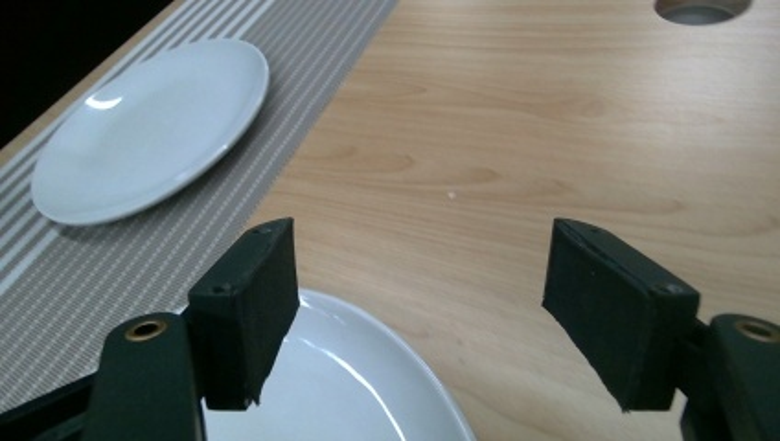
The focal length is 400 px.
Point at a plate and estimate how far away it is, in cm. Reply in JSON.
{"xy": [142, 136], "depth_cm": 33.5}
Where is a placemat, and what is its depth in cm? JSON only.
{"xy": [91, 276], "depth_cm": 25.4}
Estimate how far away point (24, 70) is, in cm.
63.0
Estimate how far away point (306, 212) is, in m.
0.237
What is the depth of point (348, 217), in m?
0.226
